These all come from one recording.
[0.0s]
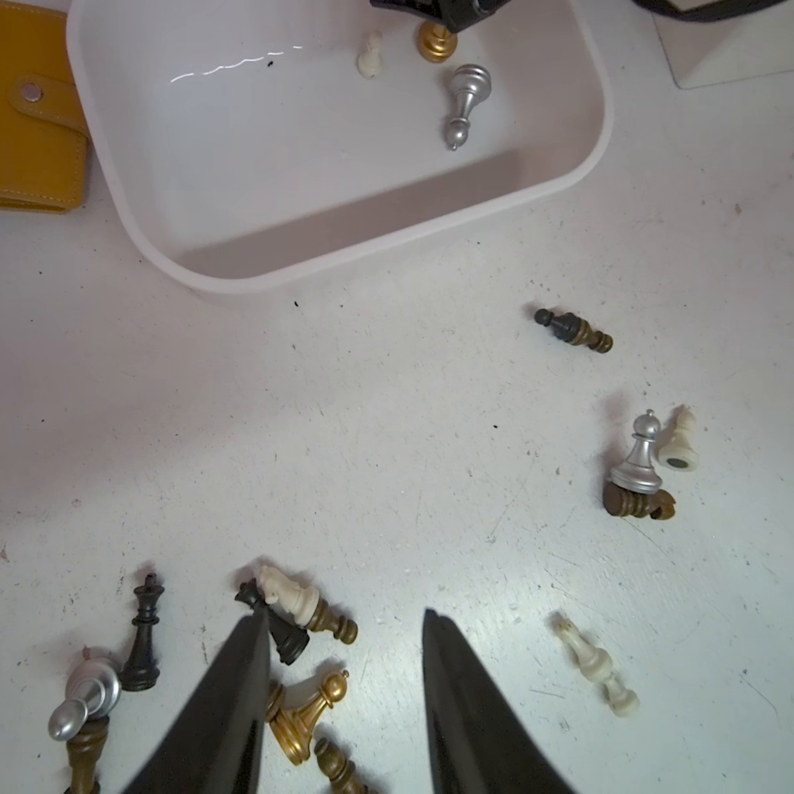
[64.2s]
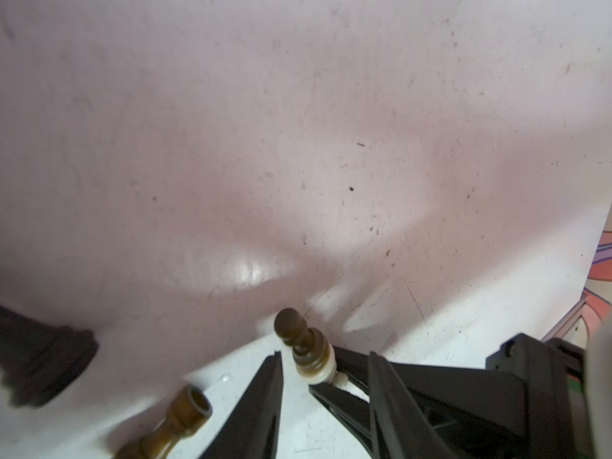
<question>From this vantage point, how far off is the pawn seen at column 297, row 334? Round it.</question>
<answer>about 11 cm</answer>
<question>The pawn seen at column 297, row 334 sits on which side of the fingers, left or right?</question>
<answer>left</answer>
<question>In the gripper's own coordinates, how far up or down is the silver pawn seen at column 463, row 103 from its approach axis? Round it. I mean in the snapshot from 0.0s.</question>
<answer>up: 11 cm</answer>
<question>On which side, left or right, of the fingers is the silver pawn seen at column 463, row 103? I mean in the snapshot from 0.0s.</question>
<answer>right</answer>
